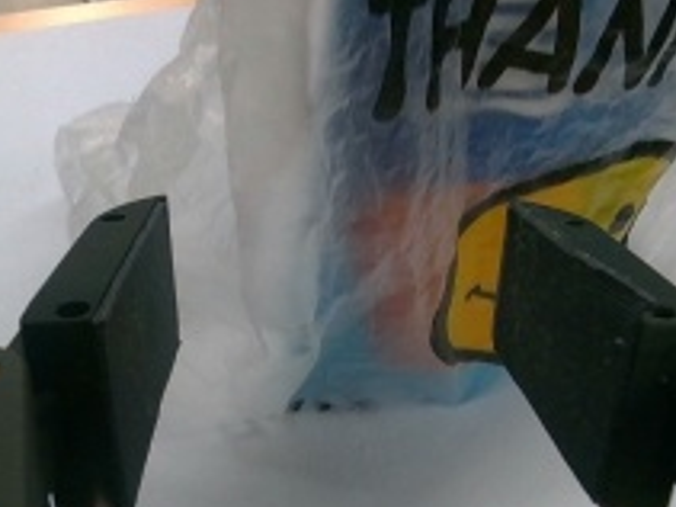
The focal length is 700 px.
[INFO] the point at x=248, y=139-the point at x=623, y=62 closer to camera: the point at x=248, y=139
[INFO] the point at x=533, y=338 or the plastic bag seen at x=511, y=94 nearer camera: the point at x=533, y=338
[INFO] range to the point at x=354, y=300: 20.0 cm
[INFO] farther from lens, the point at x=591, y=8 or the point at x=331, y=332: the point at x=331, y=332
